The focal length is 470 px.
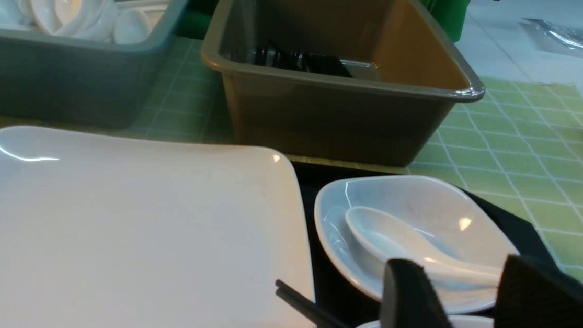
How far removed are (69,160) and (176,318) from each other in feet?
0.526

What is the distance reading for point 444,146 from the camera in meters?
0.425

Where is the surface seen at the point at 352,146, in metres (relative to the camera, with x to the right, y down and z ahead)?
(0.047, -0.014, 0.367)

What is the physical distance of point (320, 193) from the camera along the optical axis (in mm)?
324

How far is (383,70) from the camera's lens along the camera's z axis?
536 mm

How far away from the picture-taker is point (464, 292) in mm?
276

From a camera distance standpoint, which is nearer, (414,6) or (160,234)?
(160,234)

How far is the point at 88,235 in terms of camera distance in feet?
0.947

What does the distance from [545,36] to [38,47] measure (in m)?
0.689

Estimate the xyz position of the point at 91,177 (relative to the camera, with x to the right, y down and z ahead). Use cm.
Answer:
(-14.0, 0.9, 33.2)

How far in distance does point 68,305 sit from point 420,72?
13.41 inches

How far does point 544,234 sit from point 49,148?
0.361m

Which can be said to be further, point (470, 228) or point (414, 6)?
point (414, 6)

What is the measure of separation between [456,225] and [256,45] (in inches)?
12.59

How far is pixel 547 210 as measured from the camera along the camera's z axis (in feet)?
1.191

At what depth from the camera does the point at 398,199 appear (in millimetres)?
336

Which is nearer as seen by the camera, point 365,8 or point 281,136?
point 281,136

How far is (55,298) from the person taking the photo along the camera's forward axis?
249 mm

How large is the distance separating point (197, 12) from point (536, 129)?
15.18 inches

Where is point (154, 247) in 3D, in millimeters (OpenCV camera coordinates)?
(-82, 50, 284)

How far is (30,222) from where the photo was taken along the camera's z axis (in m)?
0.293
